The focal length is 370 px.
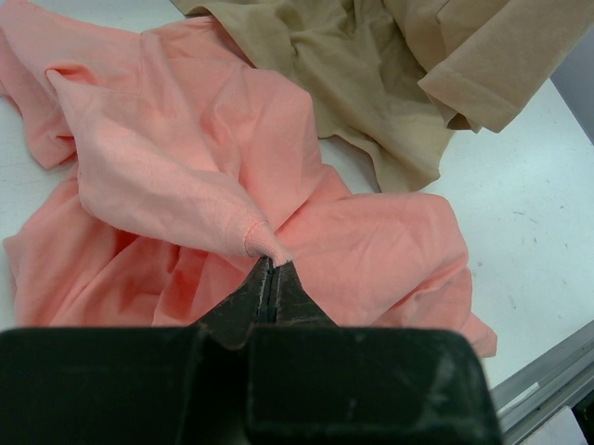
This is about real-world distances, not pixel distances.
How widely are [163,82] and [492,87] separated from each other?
235 mm

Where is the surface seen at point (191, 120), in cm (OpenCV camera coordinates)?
(-6.9, -7.4, 25.4)

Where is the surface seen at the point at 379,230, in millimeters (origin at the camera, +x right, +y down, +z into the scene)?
(66, 3, 271)

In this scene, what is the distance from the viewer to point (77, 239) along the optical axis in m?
0.230

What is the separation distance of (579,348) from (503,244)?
5.26 inches

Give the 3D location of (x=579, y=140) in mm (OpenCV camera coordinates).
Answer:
(432, -128, 537)

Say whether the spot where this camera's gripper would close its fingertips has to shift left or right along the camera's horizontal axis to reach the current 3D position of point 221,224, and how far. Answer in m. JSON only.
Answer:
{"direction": "left", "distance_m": 0.024}

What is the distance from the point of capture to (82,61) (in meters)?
0.250

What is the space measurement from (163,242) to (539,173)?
478 mm

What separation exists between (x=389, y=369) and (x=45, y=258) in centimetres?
24.5

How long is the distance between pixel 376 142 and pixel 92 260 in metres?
0.276

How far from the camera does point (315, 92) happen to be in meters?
0.375

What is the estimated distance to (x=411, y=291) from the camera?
0.269 m

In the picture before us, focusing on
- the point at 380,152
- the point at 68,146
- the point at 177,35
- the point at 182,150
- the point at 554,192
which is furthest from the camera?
the point at 554,192

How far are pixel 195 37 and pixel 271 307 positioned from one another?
1.021ft

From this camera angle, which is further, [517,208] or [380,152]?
[517,208]

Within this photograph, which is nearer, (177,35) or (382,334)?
(382,334)

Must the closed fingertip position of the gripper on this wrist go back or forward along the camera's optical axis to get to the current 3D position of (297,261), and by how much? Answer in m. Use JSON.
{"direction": "forward", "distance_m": 0.108}

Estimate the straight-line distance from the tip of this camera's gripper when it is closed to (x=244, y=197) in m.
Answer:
0.038

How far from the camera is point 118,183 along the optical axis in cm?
18.7

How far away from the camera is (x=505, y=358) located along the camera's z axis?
35.0 cm

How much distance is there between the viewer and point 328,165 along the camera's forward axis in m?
0.347

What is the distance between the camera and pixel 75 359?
0.109 feet

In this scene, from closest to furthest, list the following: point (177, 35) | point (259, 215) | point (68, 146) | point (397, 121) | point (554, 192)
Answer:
point (259, 215) < point (68, 146) < point (177, 35) < point (397, 121) < point (554, 192)

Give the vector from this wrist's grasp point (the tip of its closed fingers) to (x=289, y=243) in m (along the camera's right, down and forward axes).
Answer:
(0.005, -0.004, 0.126)

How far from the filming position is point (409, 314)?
0.886ft

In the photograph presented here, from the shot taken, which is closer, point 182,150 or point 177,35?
point 182,150
